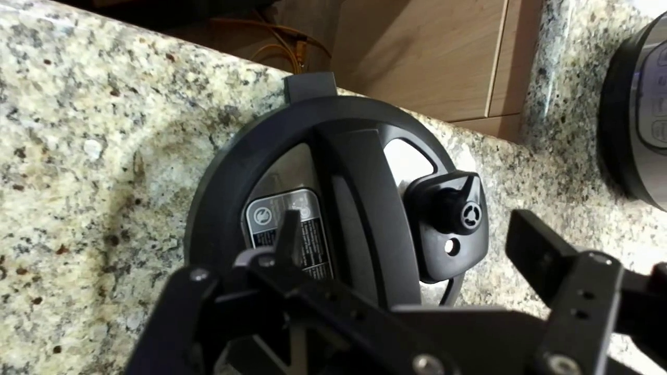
Question: Could you estimate how far the black lid located at x=378, y=208 is from the camera? Answer in a sentence.
Answer: Relative to the camera, the black lid located at x=378, y=208 sits at a depth of 21.4 cm.

Question: Looking at this photo, what's the depth of the spot at x=302, y=67? Answer in a sentence.
Answer: The estimated depth of the spot at x=302, y=67 from the camera is 114.0 cm.

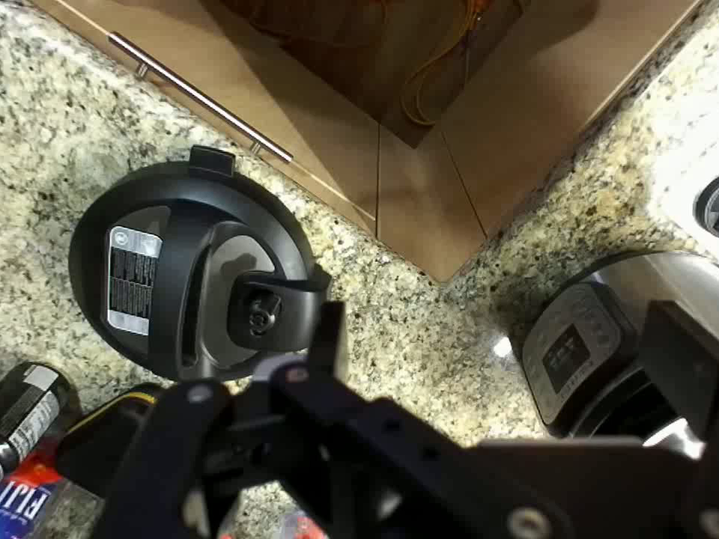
Question: Could you estimate how far the spot at x=30, y=236 is from the camera? Answer in a sentence.
Answer: Relative to the camera, the spot at x=30, y=236 sits at a depth of 54.6 cm.

Question: Looking at this photo, what's the depth of the spot at x=270, y=392? Answer in a sentence.
Answer: The estimated depth of the spot at x=270, y=392 from the camera is 11.4 cm.

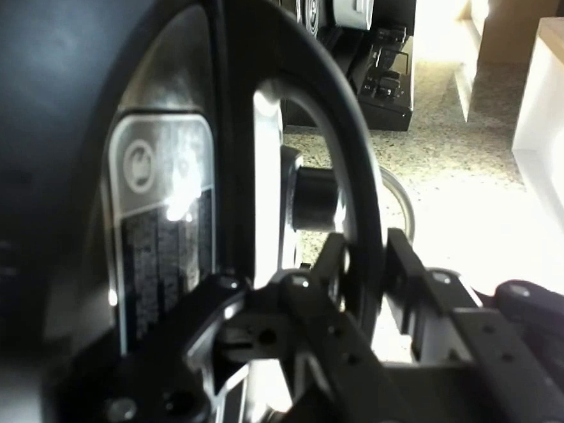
Question: Could you estimate how far the spot at x=221, y=300 is from the camera? Answer in a sentence.
Answer: Relative to the camera, the spot at x=221, y=300 sits at a depth of 11.8 cm.

Question: Looking at this photo, what's the depth of the spot at x=543, y=201? Answer in a sentence.
Answer: The estimated depth of the spot at x=543, y=201 from the camera is 91.6 cm.

